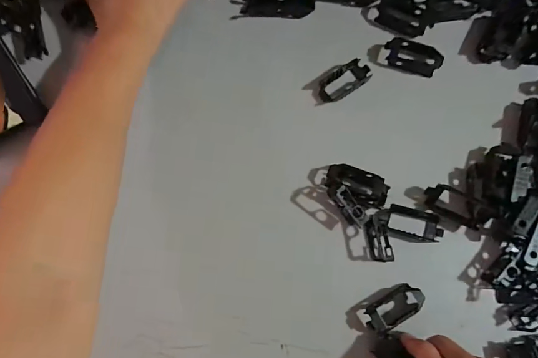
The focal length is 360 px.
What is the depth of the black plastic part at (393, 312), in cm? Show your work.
Edges: (366, 326), (420, 289)
Actual span ≈ 5.2 cm
Apparent span = √((420 − 366)² + (326 − 289)²) = 65 px
Depth = focal length × actual span / apparent span = 360 × 5.2 / 65 = 28.8 cm
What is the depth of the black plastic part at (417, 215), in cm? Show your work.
Edges: (388, 225), (440, 237)
Actual span ≈ 4.5 cm
Apparent span = √((440 − 388)² + (237 − 225)²) = 53 px
Depth = focal length × actual span / apparent span = 360 × 4.5 / 53 = 30.6 cm
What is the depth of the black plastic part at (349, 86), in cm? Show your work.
Edges: (318, 97), (368, 66)
Actual span ≈ 5.3 cm
Apparent span = √((368 − 318)² + (97 − 66)²) = 59 px
Depth = focal length × actual span / apparent span = 360 × 5.3 / 59 = 32.3 cm
